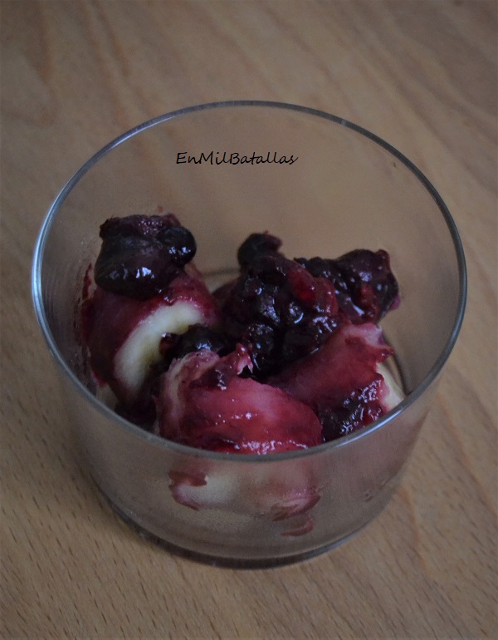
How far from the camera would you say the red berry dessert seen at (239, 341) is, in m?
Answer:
0.251
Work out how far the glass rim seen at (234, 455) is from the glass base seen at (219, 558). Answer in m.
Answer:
0.050
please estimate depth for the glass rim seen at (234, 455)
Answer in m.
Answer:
0.213
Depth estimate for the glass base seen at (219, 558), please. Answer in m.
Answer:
0.255
